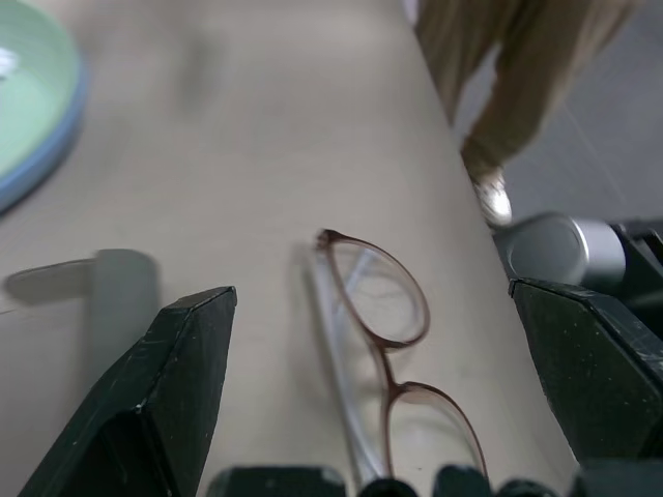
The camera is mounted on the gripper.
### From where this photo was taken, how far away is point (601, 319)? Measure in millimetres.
71 millimetres

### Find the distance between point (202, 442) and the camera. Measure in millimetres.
75 millimetres

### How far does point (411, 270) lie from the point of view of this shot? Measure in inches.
7.3 inches

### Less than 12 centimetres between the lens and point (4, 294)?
no

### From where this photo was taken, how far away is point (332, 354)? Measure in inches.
6.5 inches

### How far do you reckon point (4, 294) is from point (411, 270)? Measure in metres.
0.175 metres

